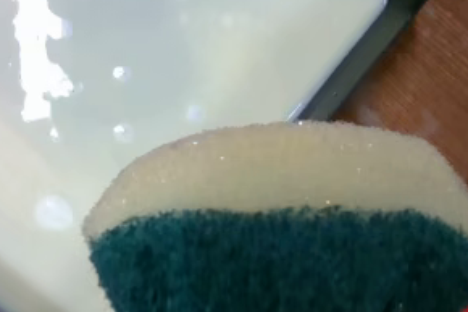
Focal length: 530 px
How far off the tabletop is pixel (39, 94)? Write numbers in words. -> zero centimetres
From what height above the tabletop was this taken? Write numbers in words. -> twenty-six centimetres
